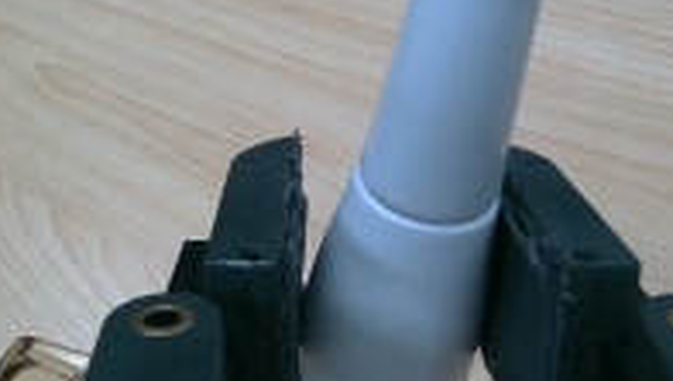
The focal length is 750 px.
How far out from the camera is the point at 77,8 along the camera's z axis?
36.1 cm

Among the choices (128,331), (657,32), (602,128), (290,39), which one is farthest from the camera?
(290,39)

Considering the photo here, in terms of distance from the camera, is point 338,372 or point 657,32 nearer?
point 338,372

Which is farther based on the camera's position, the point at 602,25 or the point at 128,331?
the point at 602,25

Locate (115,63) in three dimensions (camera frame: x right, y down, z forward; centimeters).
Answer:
(-10.0, -5.7, 33.1)

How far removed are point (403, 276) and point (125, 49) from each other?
28.0 cm

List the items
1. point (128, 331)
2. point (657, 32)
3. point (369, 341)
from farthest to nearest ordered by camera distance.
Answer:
point (657, 32), point (369, 341), point (128, 331)

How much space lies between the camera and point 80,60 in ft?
1.10

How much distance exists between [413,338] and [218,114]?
0.739ft

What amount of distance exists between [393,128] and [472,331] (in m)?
0.03

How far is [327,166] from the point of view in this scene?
278 mm

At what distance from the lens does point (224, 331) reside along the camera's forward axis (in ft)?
0.25

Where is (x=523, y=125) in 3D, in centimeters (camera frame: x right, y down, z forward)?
(6.9, -2.4, 27.5)

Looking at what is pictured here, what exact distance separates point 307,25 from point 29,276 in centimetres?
15.4

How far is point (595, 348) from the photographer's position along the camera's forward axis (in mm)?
76

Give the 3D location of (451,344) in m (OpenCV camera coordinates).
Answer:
(0.014, 0.018, 0.091)

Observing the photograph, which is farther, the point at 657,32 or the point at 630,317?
the point at 657,32

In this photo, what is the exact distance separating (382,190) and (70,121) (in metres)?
0.26

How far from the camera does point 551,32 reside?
0.30m

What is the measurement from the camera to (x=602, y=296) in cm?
7.4

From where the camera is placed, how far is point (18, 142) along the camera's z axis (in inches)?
12.19

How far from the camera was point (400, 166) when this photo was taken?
8.3cm

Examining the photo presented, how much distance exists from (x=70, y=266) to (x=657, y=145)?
21.1cm
